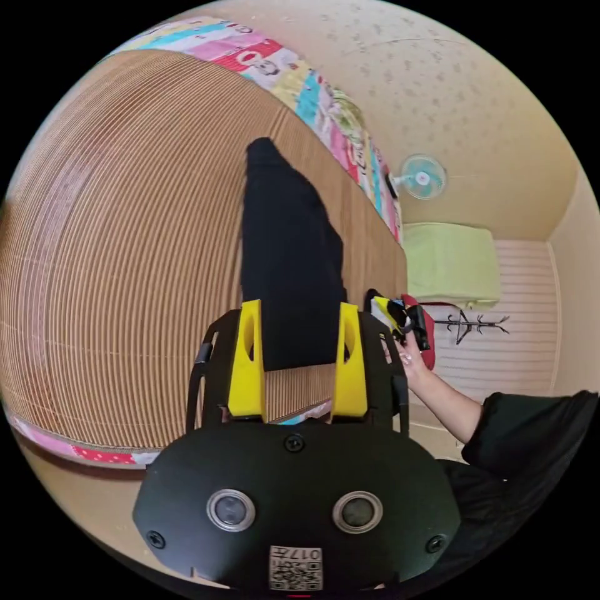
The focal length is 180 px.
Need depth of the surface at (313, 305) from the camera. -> Approx. 381 millimeters
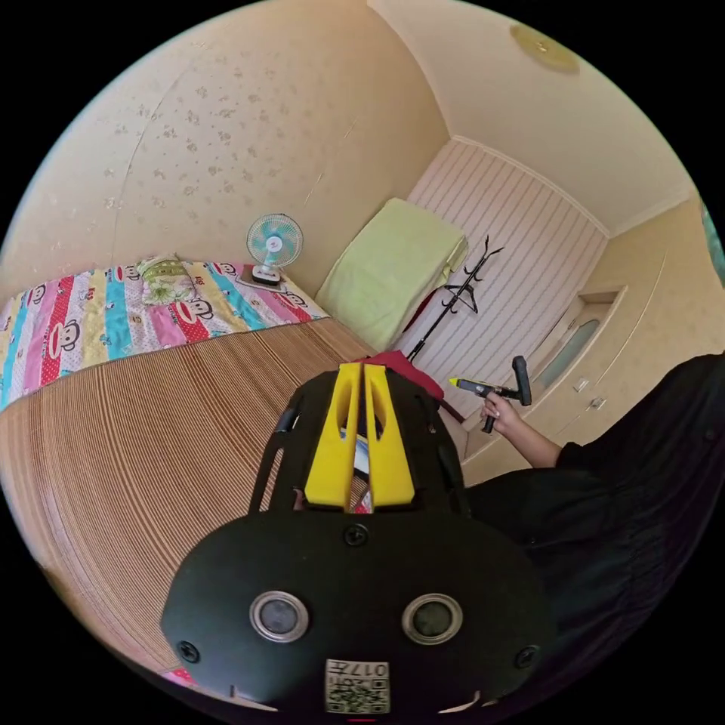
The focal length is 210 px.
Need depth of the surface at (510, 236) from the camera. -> Approx. 1812 millimeters
